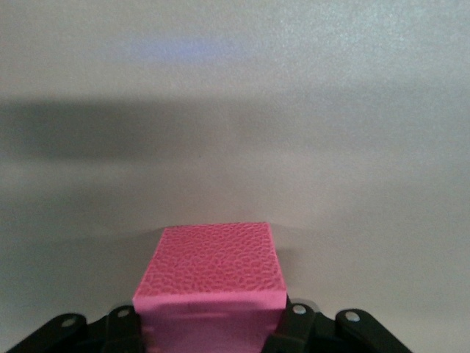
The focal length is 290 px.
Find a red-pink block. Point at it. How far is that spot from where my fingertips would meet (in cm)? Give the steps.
Where the fingertips would meet: pixel (217, 281), depth: about 16.4 cm
Red-pink block: pixel (211, 294), depth: about 11.1 cm
Ahead = object depth - fingertip depth = 11.1 - 16.4 = -5.3 cm
Right of the fingertips: about 0.1 cm
Down from the fingertips: about -1.4 cm
Total distance = sqrt(ahead^2 + right^2 + down^2) = sqrt((-5.3)^2 + 0.1^2 + (-1.4)^2) = 5.5 cm
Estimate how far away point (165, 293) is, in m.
0.110
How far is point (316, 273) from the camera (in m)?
0.175
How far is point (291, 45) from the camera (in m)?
0.132
